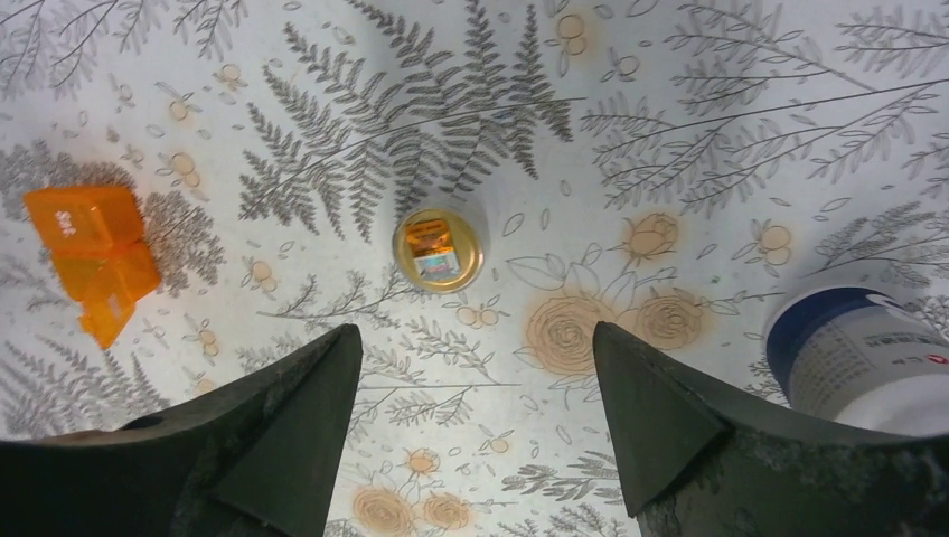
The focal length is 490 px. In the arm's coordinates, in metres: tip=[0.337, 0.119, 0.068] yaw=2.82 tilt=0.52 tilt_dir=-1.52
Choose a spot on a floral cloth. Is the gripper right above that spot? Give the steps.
Floral cloth: pixel (689, 145)
Spot straight below the gripper: (509, 258)
Error right in the image ≈ 0.066 m
Error up in the image ≈ 0.049 m
Image right, in the arm's axes = (cos(yaw), sin(yaw)) = (cos(2.82), sin(2.82)) = (-0.949, 0.316)
Image up, in the arm's axes = (-sin(yaw), cos(yaw)) = (-0.316, -0.949)
Move = error right × image right + error up × image up = 0.066 × (-0.949, 0.316) + 0.049 × (-0.316, -0.949) = (-0.078, -0.026) m
Target = tip + move = (0.337, 0.119) + (-0.078, -0.026) = (0.259, 0.093) m
Length of the move = √((-0.078)² + (-0.026)²) = 0.082 m
Lined up (within 0.02 m)? 0.082 ≥ 0.02, so no
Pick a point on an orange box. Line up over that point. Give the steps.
Orange box: pixel (87, 220)
Spot straight below the gripper: (509, 258)
Error right in the image ≈ -0.193 m
Error up in the image ≈ 0.013 m
Image right, in the arm's axes = (cos(yaw), sin(yaw)) = (cos(2.82), sin(2.82)) = (-0.949, 0.316)
Image up, in the arm's axes = (-sin(yaw), cos(yaw)) = (-0.316, -0.949)
Move = error right × image right + error up × image up = -0.193 × (-0.949, 0.316) + 0.013 × (-0.316, -0.949) = (0.179, -0.073) m
Target = tip + move = (0.337, 0.119) + (0.179, -0.073) = (0.516, 0.046) m
Length of the move = √(0.179² + (-0.073)²) = 0.193 m
Lined up already (within 0.02 m)? 0.193 ≥ 0.02, so no
